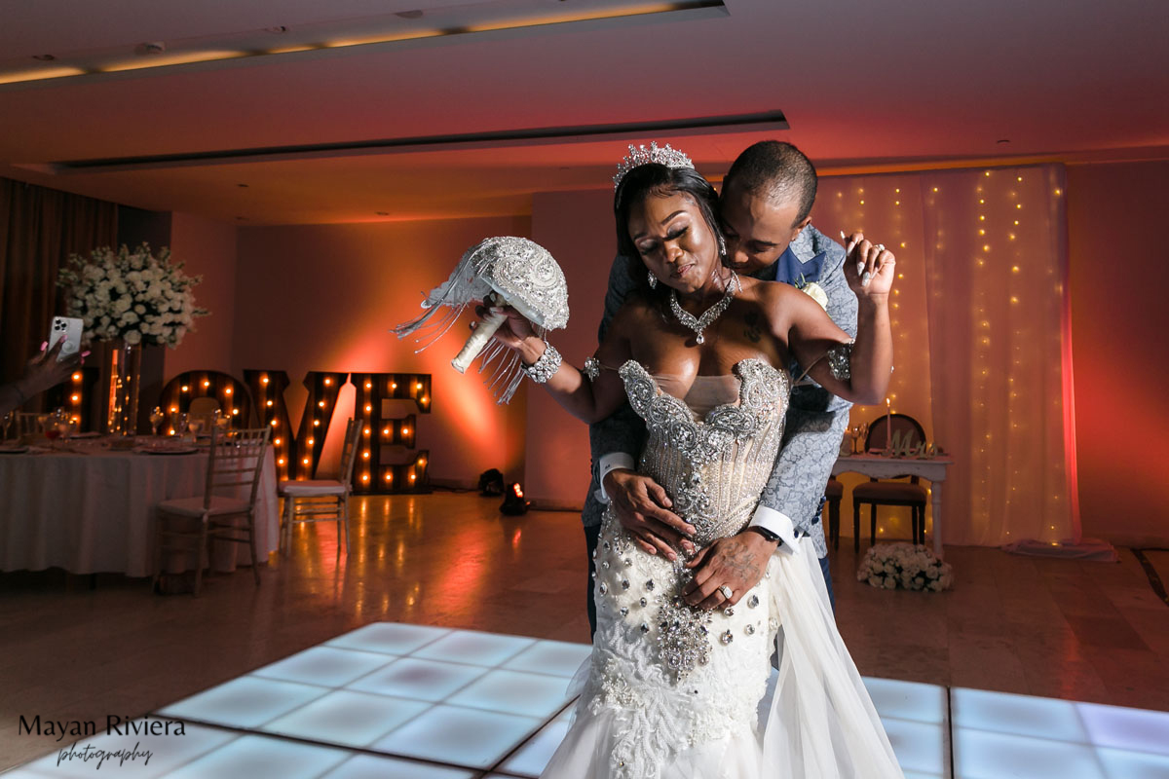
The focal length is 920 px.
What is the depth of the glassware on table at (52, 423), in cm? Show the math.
Edges: (60, 408), (60, 438)
Real size: about 20.8 cm
Size in pixels = 438 - 408 = 30 px
Depth = focal length * real size / size in pixels = 920 * 20.8 / 30 = 637.9 cm
